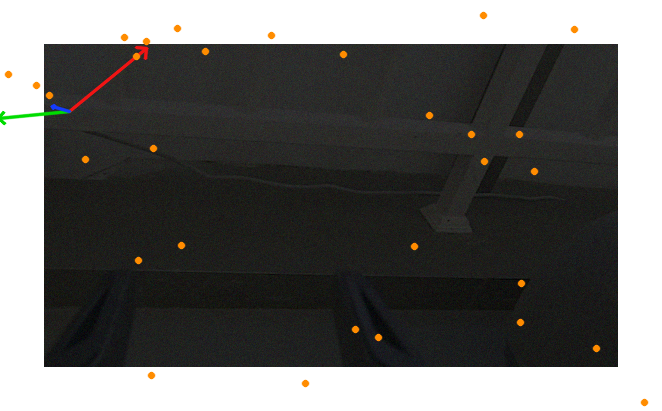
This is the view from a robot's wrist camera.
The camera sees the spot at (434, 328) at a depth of 81.9 cm.
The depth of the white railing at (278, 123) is 74.4 cm.
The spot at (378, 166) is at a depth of 108.7 cm.
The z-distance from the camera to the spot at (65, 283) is 63.2 cm.
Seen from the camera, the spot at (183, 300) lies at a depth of 70.5 cm.
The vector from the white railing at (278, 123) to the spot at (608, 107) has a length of 54.6 cm.
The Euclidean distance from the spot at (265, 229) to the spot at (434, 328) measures 30.8 cm.
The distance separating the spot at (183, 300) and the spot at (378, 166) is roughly 53.8 cm.
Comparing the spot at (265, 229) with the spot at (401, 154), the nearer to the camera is the spot at (265, 229).
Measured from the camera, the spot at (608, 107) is 92.5 cm away.
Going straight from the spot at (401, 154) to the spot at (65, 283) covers 70.7 cm.
